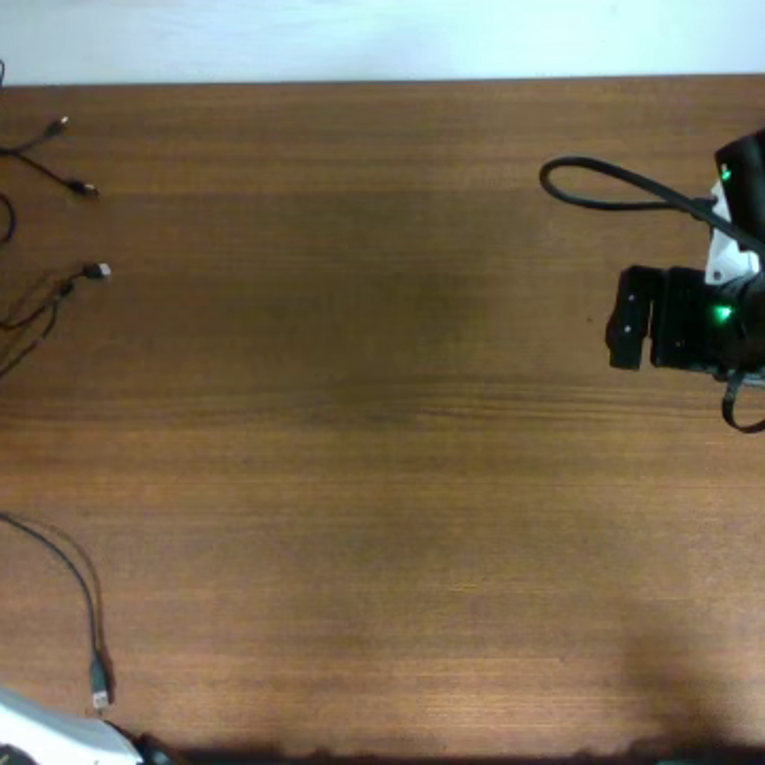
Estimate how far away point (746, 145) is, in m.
0.522
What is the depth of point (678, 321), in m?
0.614
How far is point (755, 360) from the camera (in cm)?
57.5
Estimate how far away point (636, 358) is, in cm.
63.6
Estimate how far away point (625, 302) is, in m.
0.630
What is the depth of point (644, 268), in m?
0.634
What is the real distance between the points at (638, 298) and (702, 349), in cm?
5.2
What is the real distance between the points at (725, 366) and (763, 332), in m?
0.074
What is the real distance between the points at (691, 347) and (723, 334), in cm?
3.4
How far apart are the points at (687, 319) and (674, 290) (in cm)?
2.1
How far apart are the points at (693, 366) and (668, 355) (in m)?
0.018
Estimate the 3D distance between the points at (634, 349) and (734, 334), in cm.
7.8
